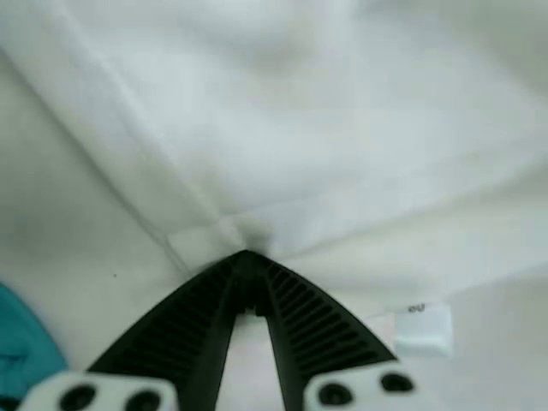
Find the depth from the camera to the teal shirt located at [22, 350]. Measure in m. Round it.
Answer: The depth is 0.13 metres.
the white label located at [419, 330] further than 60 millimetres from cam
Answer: Yes.
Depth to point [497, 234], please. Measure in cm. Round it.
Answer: Point [497, 234] sits about 12 centimetres away.
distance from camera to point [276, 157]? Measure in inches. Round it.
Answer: Close to 4 inches.
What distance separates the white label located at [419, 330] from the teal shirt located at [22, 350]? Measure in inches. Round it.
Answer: The distance is about 5 inches.
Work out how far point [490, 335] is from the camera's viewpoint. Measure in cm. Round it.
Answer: The depth is 13 centimetres.
